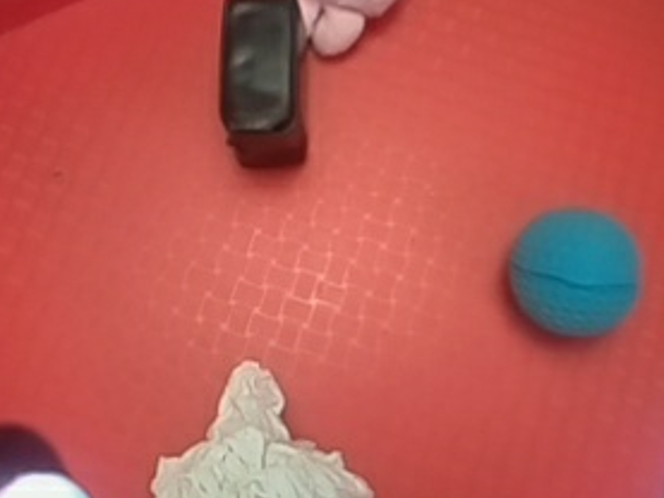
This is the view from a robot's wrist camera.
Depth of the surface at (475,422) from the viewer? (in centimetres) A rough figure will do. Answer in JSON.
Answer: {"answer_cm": 25}
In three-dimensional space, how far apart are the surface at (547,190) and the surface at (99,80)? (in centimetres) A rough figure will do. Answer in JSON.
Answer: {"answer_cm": 16}
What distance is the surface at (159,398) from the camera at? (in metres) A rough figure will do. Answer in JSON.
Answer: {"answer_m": 0.25}
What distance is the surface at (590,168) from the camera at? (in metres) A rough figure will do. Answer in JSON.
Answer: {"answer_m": 0.27}
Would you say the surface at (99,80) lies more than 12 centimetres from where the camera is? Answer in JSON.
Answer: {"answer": true}
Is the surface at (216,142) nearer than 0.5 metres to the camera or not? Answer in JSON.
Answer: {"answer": true}
